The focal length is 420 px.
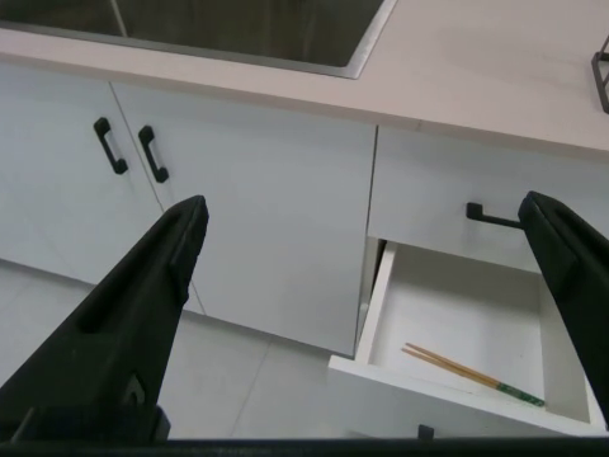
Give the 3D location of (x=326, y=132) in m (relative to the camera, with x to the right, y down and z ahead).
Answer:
(0.030, -0.125, 0.544)

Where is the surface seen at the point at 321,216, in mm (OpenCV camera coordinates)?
(28, -18, 658)

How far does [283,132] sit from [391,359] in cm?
41.9

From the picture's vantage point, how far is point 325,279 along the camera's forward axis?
2.527 feet

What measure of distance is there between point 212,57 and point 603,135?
1.654ft

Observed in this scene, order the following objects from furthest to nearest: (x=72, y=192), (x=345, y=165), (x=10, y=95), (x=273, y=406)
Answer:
1. (x=273, y=406)
2. (x=72, y=192)
3. (x=10, y=95)
4. (x=345, y=165)

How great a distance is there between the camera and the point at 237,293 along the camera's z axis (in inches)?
35.31

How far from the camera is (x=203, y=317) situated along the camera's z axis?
3.720 feet

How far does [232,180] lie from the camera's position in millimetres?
665

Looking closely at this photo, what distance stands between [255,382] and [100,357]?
101.3 cm

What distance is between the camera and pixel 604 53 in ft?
1.83

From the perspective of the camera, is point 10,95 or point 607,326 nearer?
point 607,326

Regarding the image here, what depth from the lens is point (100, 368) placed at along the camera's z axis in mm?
73

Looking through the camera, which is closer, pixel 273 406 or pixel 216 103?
pixel 216 103

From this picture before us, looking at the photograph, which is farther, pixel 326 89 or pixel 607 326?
pixel 326 89

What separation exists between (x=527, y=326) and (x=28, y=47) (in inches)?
36.12

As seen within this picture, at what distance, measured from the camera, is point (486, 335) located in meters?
0.72

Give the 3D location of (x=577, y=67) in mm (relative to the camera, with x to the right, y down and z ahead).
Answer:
(390, -230, 563)

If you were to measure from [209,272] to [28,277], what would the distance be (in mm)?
714

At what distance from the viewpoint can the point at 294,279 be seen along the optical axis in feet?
2.62

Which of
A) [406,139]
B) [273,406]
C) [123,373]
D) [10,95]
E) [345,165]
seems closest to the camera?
[123,373]

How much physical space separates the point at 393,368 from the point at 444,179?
0.34 m

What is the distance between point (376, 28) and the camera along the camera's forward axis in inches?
26.01
